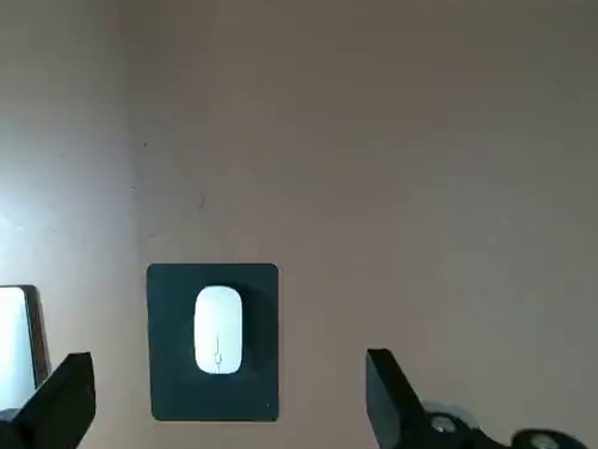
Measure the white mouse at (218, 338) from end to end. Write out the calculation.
Actual span ≈ 11.0 cm
Opposite edges: (218, 285), (218, 373)
Apparent span = 373 - 285 = 88 px
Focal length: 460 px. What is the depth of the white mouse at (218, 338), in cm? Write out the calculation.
Distance = focal length × actual span / apparent span = 460 × 11.0 / 88 = 57.5 cm
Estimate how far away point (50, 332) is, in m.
0.588
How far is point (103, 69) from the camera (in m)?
0.553
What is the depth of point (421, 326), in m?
0.575
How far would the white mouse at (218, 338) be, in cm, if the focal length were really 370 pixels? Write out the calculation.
Distance = focal length × actual span / apparent span = 370 × 11.0 / 88 = 46.2 cm
